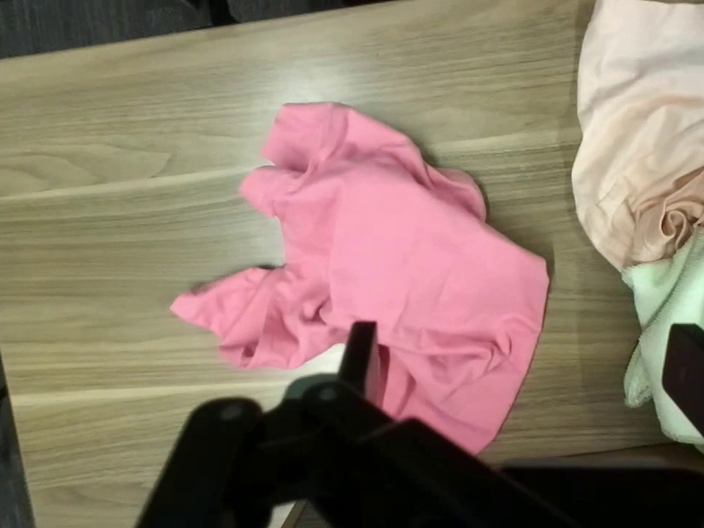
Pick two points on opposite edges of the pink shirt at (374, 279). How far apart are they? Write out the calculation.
Real span ≈ 21.4 cm
Edges: (281, 228), (529, 366)
Apparent span = sqrt((529 - 281)^2 + (366 - 228)^2) = 284 px
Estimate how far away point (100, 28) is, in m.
1.187
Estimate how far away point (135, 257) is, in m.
0.445
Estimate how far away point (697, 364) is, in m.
0.143
